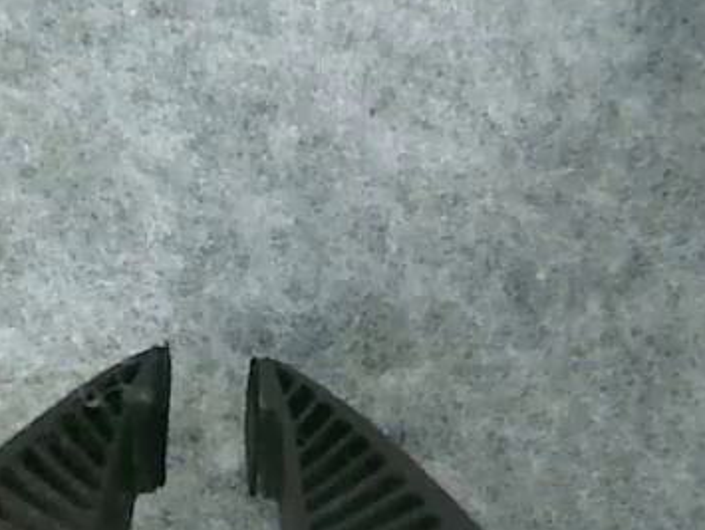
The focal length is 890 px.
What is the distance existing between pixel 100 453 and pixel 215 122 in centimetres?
5.8

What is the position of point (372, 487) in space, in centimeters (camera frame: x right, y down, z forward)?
(0.2, 2.5, 10.3)

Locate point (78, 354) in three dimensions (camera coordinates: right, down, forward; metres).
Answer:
(-0.043, 0.014, 0.137)

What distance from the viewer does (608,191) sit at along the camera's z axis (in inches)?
5.78

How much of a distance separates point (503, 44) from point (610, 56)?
0.057 ft

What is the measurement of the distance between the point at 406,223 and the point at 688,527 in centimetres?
6.3

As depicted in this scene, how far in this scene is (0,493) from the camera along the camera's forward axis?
0.09 m

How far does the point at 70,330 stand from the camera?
5.40 inches

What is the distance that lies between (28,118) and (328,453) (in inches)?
2.89

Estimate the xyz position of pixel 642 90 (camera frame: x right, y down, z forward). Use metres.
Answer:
(0.046, -0.028, 0.148)

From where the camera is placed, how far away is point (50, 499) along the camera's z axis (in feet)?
0.31

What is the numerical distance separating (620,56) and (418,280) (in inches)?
1.93

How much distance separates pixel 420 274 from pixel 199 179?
0.125ft

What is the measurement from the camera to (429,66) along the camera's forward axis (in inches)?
5.73

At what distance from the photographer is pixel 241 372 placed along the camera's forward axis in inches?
5.49

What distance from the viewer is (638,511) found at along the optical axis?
14.4 centimetres

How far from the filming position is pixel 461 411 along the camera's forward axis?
14.2cm

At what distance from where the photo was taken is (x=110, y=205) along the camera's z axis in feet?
0.46
